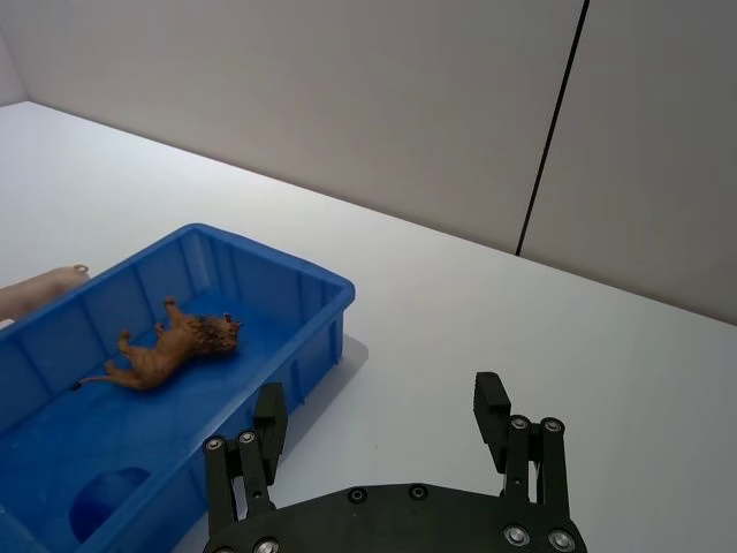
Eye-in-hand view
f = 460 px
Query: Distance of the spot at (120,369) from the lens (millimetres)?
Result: 360 millimetres.
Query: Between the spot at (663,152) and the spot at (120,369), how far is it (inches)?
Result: 19.4 inches.
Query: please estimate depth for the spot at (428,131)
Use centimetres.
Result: 50.4 centimetres.
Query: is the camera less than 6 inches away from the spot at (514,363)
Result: No.
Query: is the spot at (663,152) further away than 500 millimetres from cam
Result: No.
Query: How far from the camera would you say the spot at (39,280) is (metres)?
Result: 0.383 metres.
